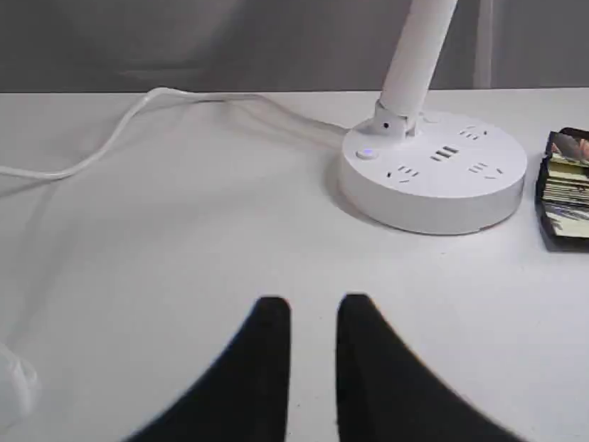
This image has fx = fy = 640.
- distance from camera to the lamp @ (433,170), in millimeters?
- 467mm, roughly.
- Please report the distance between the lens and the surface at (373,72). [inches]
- 46.2in, roughly.
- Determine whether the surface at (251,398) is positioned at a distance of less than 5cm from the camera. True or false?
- False.
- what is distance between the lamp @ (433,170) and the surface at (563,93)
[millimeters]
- They're about 283mm apart.
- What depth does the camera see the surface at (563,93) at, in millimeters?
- Looks like 663mm.
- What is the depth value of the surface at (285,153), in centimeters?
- 55.4cm from the camera.
